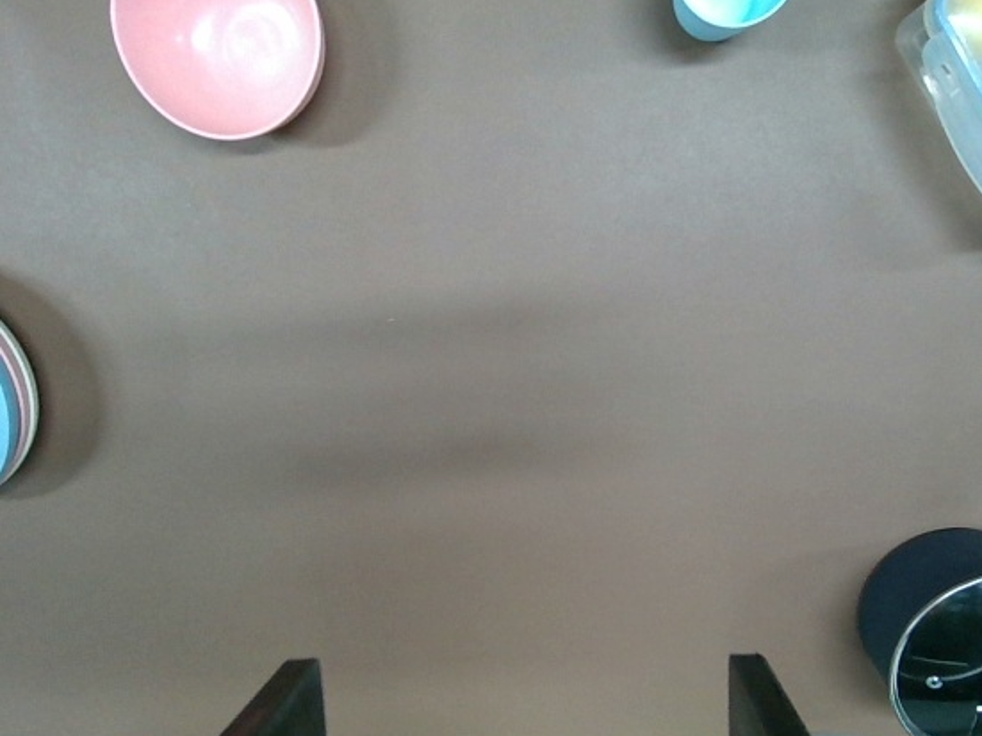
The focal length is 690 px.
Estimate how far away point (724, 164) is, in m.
0.52
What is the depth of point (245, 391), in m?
0.57
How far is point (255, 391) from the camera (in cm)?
56.9
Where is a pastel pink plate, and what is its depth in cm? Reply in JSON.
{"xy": [223, 56], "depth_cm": 49.1}
